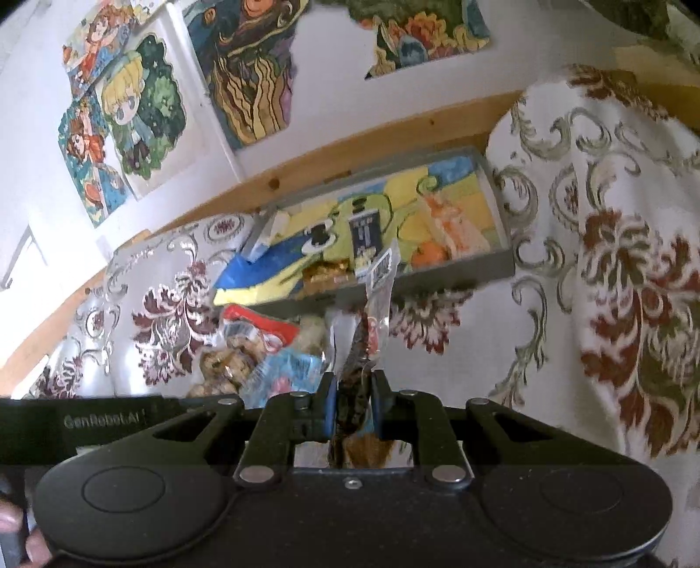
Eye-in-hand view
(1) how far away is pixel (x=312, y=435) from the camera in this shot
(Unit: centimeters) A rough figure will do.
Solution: ~9 cm
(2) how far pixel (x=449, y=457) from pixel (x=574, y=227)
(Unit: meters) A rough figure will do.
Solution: ~0.28 m
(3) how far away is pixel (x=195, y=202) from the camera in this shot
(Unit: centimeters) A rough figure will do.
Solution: ~65 cm
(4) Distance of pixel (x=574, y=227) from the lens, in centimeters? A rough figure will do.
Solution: ~25 cm
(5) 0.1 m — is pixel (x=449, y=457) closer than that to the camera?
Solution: yes
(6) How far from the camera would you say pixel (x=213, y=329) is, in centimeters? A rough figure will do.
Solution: ~41 cm
